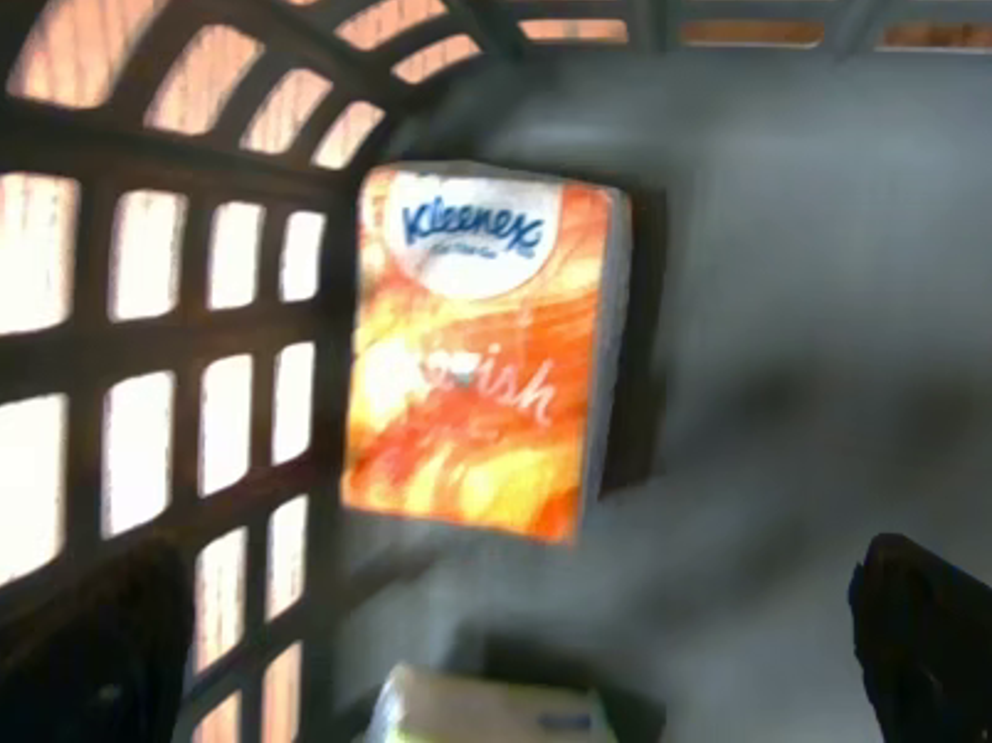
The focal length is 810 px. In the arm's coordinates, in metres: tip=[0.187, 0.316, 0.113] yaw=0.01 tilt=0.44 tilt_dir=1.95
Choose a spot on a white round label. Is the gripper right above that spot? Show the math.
White round label: at (467, 225)
Where the gripper would land: (565, 453)
Error right in the picture ≈ -0.021 m
Error up in the picture ≈ 0.045 m
Picture right, in the arm's axes = (cos(yaw), sin(yaw)) = (cos(0.01), sin(0.01)) = (1.000, 0.010)
Picture up, in the arm's axes = (-sin(yaw), cos(yaw)) = (-0.010, 1.000)
Move = error right × picture right + error up × picture up = -0.021 × (1.000, 0.010) + 0.045 × (-0.010, 1.000) = (-0.021, 0.045) m
New position = tip + move = (0.187, 0.316) + (-0.021, 0.045) = (0.166, 0.361) m
Length of the move = √((-0.021)² + 0.045²) = 0.050 m
Lined up (within 0.02 m)? 0.050 ≥ 0.02, so no
